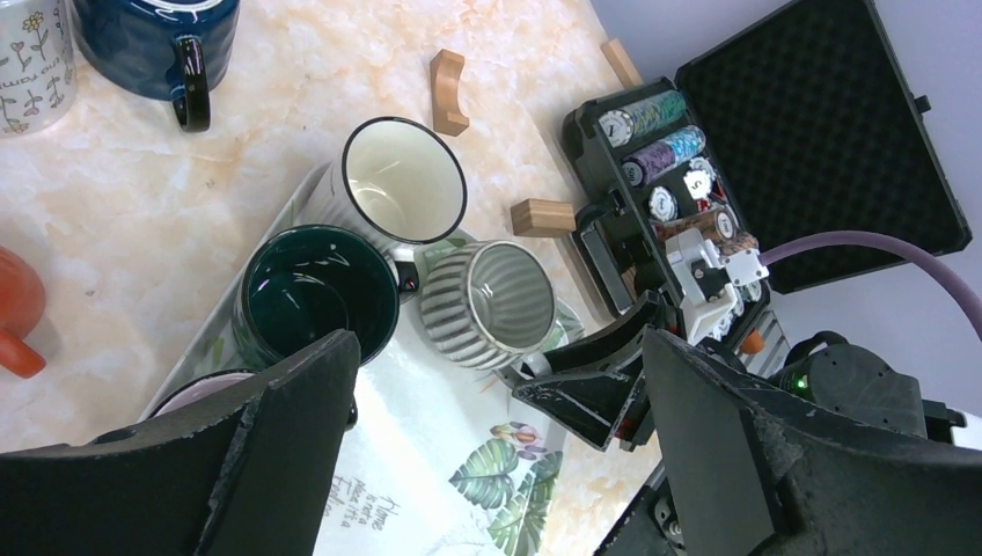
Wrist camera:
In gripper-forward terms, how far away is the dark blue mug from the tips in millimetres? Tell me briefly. About 212 mm, forward only.
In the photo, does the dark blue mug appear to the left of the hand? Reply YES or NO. YES
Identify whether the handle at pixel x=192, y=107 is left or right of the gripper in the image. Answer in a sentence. It's left for the handle at pixel x=192, y=107.
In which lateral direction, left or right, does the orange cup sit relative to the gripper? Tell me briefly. Left, as far as I can tell.
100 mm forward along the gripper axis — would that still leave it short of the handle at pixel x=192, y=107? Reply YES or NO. YES
